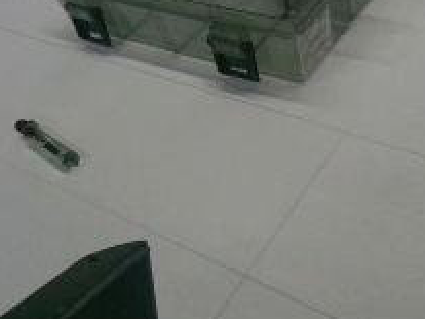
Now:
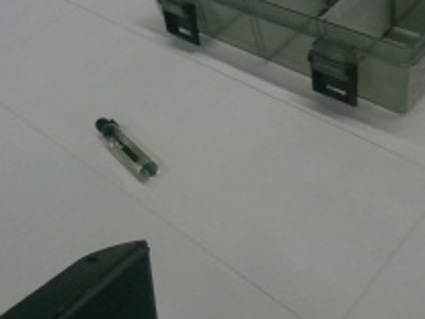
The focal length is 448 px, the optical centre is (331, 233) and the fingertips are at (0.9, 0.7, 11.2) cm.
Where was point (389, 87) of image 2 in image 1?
[283, 59]
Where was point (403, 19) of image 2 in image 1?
[297, 3]
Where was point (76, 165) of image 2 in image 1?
[1, 166]
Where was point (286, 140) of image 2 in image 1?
[198, 120]
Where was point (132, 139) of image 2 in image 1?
[53, 136]
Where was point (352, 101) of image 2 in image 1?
[254, 78]
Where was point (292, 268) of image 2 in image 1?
[210, 225]
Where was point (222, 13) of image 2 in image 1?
[128, 14]
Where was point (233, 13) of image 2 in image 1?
[138, 13]
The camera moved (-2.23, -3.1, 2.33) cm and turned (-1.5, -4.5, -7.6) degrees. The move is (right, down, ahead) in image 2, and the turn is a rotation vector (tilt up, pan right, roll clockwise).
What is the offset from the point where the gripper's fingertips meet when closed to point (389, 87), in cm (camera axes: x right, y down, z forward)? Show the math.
In image 1: (283, 59)
Lens distortion: small
Corrected for the turn = (283, 59) rotated by (1.5, 4.5, 7.6) degrees = (342, 43)
Disparity in x = 342 − 389 = -47 px
Pixels from centre = 342 − 331 = 11 px
Depth = (focal length × move right − pixels from centre × move ahead) ÷ disparity = (448 × (-2.23) − 11 × 2.33) ÷ (-47) = (-999.04 − 25.63) ÷ (-47) = -1024.67 ÷ (-47) = 21.8 cm
Right of the camera = (x − centre x) × depth ÷ focal length = (389 − 331) × 21.8 ÷ 448 = 2.8 cm
Down from the camera = (y − centre y) × depth ÷ focal length = (87 − 233) × 21.8 ÷ 448 = -7.1 cm
From the fingertips = (right, down, depth) − fingertips = (2.8, -7.1, 21.8) − (0.9, 0.7, 11.2) = (1.9, -7.8, 10.6) cm
Would closing now pinch that exact spot? no
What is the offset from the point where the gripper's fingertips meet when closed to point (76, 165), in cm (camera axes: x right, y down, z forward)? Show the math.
In image 1: (1, 166)
Lens distortion: small
Corrected for the turn = (1, 166) rotated by (1.5, 4.5, 7.6) degrees = (62, 119)
Disparity in y = 119 − 165 = -46 px
Pixels from centre = 119 − 233 = -114 px
Depth = (focal length × move down − pixels from centre × move ahead) ÷ disparity = (448 × (-3.1) − (-114) × 2.33) ÷ (-46) = (-1388.8 − (-265.62)) ÷ (-46) = -1123.18 ÷ (-46) = 24.4 cm
Right of the camera = (x − centre x) × depth ÷ focal length = (76 − 331) × 24.4 ÷ 448 = -13.9 cm
Down from the camera = (y − centre y) × depth ÷ focal length = (165 − 233) × 24.4 ÷ 448 = -3.7 cm
From the fingertips = (right, down, depth) − fingertips = (-13.9, -3.7, 24.4) − (0.9, 0.7, 11.2) = (-14.8, -4.4, 13.2) cm
Would closing now pinch that exact spot? no
